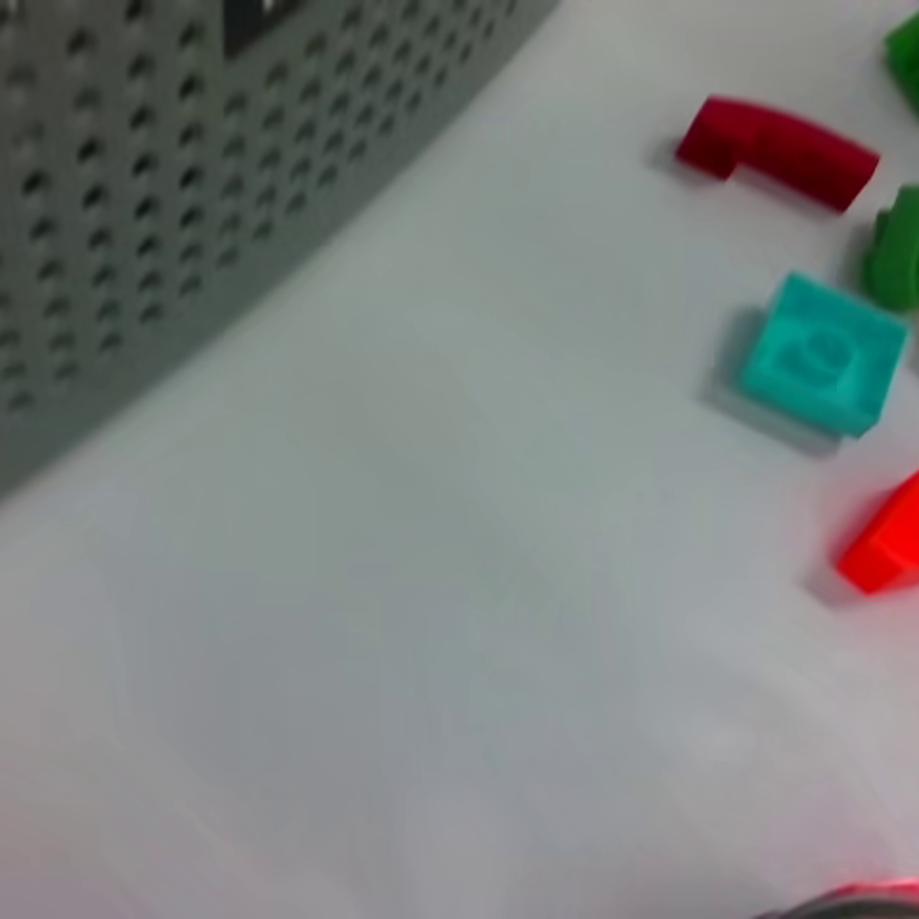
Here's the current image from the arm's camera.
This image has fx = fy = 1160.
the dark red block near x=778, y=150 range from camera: 314mm.
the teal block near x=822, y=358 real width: 33mm.
